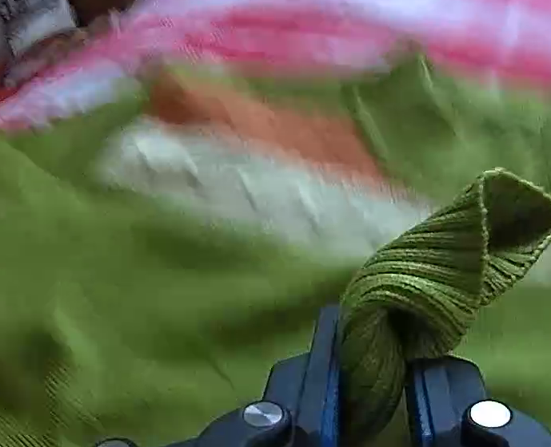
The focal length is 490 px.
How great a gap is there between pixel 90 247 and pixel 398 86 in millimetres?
162

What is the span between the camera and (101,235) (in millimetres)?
186

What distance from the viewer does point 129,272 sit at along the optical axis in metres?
0.174

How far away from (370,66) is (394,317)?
193mm

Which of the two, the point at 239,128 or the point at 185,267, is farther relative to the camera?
the point at 239,128

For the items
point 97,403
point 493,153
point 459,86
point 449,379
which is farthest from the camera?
point 459,86

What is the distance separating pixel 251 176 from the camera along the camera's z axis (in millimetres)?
202

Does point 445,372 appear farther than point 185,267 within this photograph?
No

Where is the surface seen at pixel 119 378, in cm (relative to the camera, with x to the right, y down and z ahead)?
(-4.9, 4.8, 14.1)

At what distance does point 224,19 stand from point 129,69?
0.272ft

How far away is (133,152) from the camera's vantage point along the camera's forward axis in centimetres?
22.2

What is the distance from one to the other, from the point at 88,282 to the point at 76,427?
0.173 ft

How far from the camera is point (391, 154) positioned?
0.206 metres

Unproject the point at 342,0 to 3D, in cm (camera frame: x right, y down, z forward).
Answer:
(4.5, -16.5, 33.5)

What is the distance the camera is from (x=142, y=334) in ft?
0.524

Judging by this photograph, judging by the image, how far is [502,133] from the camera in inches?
8.02

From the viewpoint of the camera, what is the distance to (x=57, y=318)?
0.157 m

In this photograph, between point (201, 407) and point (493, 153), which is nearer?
point (201, 407)

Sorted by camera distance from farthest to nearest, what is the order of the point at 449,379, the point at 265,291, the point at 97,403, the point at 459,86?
the point at 459,86
the point at 265,291
the point at 97,403
the point at 449,379

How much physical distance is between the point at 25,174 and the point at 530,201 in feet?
0.647

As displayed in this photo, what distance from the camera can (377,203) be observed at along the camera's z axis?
0.614 ft

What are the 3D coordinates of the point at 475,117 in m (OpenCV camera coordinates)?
(0.093, -0.050, 0.213)

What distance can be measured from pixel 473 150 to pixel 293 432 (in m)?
0.164
